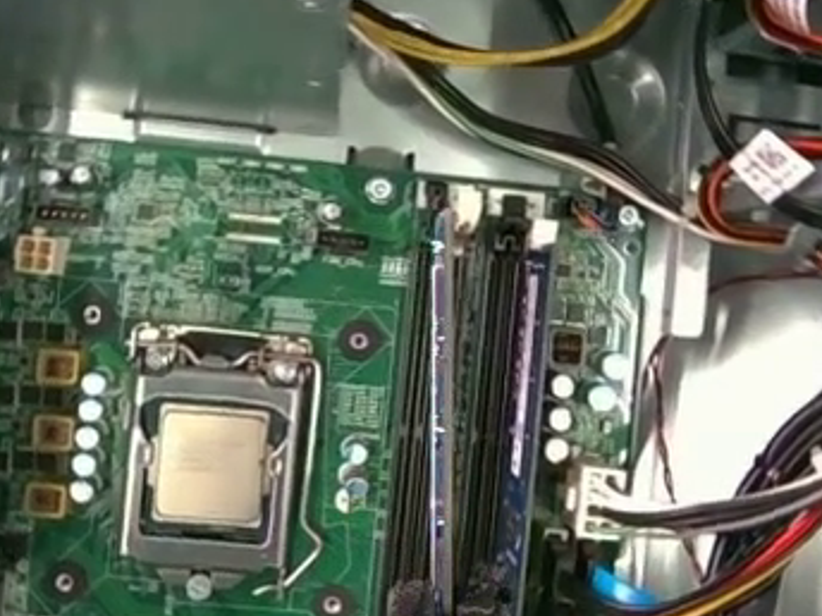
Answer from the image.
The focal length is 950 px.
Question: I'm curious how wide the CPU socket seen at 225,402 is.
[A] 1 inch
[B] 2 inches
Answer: B

